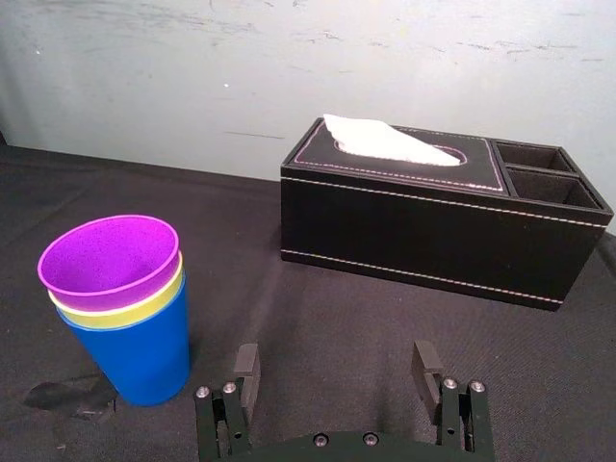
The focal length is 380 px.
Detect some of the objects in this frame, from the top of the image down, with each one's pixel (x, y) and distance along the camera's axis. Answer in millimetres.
1. white tissue: [368, 138]; 323 mm
2. black tissue box: [514, 221]; 272 mm
3. purple plastic cup: [114, 262]; 219 mm
4. yellow plastic cup: [147, 307]; 178 mm
5. blue plastic cup: [146, 361]; 198 mm

